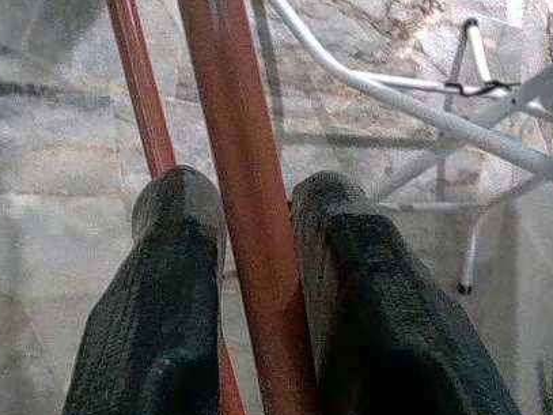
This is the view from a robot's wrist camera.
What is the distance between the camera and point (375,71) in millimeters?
1114

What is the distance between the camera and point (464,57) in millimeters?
1250

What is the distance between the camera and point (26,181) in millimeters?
765

